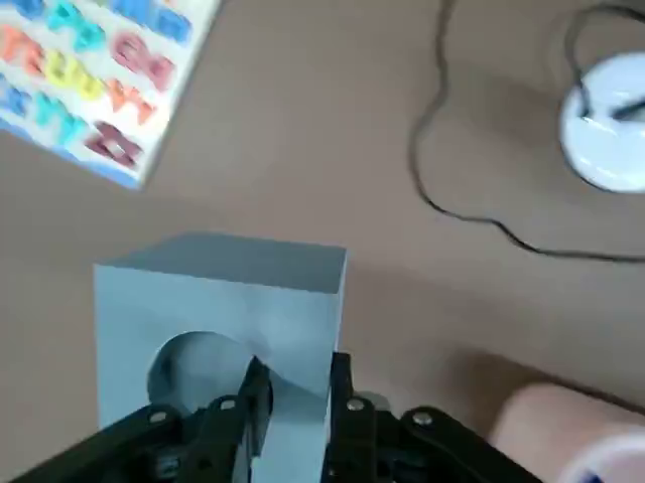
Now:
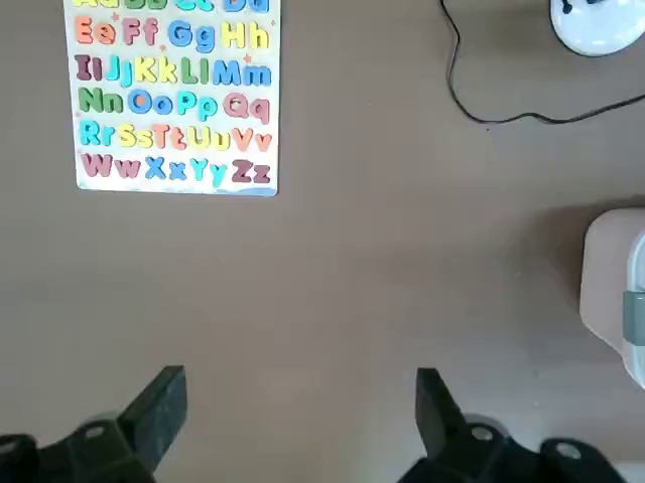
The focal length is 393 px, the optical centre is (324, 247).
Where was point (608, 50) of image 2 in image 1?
[614, 186]
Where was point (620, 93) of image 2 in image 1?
[611, 244]
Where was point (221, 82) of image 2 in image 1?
[121, 13]
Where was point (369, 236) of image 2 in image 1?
hidden
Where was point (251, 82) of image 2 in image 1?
[160, 30]
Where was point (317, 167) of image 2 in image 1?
[204, 175]
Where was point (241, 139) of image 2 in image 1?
[117, 96]
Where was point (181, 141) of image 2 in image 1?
[36, 63]
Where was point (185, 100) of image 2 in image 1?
[64, 13]
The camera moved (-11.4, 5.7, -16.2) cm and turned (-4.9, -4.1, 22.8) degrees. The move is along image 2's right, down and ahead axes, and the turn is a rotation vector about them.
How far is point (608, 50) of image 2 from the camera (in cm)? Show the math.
Match in image 1: (614, 186)
Lens distortion: small
With the camera's turn undone = (614, 186) rotated by (4.9, 4.1, -22.8) degrees = (611, 24)
Disparity in y = 24 - 50 = -26 px
Pixels from centre = 24 - 247 = -223 px
Depth = (focal length × move down - pixels from centre × move ahead) / disparity = (393 × 5.7 - (-223) × (-16.2)) / (-26) = (2240.1 - 3612.6) / (-26) = -1372.5 / (-26) = 52.8 cm
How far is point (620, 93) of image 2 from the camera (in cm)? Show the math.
Match in image 1: (611, 244)
Lens distortion: small
With the camera's turn undone = (611, 244) rotated by (4.9, 4.1, -22.8) degrees = (629, 85)
Disparity in x = 629 - 620 = 9 px, too small to triangulate
Estimated depth ≈ 55.0 cm
